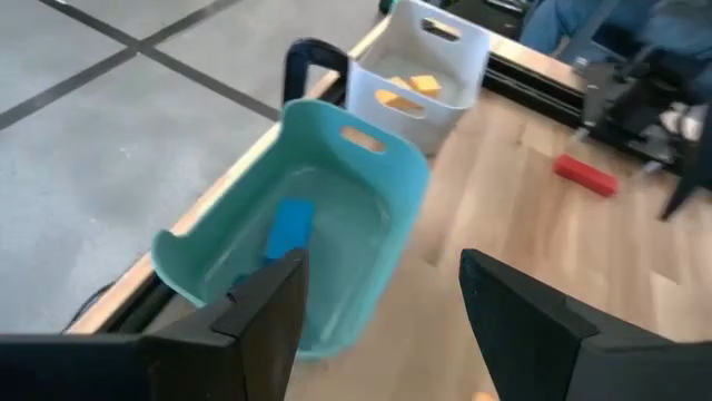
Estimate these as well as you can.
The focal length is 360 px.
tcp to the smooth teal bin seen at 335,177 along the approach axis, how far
26 centimeters.
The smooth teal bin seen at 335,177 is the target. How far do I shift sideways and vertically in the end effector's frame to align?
3 centimeters left; 5 centimeters down.
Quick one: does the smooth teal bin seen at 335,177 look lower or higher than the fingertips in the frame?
Higher.
